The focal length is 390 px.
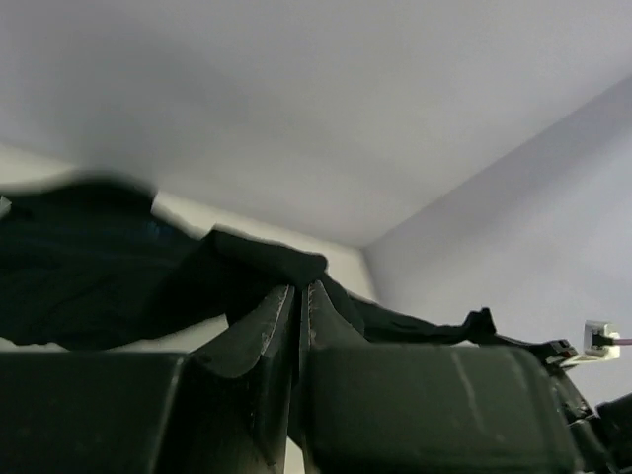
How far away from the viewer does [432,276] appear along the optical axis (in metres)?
1.016

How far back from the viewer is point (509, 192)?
909mm

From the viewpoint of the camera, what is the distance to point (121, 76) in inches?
20.92

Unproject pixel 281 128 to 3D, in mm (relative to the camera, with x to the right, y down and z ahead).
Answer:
(-54, -204, 688)

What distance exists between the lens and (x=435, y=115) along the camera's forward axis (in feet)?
2.423

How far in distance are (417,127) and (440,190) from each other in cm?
28.6

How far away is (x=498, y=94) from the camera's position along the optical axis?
2.361 feet

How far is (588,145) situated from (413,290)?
516 millimetres

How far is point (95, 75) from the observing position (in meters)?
0.522

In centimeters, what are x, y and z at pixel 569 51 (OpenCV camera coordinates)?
(44.6, -33.2, 66.1)

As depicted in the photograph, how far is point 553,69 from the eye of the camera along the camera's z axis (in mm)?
690

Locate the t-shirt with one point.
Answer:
(262,259)

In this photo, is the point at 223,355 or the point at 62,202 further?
the point at 62,202

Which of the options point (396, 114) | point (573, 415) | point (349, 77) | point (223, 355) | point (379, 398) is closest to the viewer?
point (379, 398)

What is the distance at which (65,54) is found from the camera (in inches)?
19.15

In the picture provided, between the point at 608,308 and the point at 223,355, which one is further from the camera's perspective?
the point at 608,308

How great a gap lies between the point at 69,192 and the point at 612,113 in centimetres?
102.1

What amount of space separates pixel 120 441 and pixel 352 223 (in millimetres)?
1044
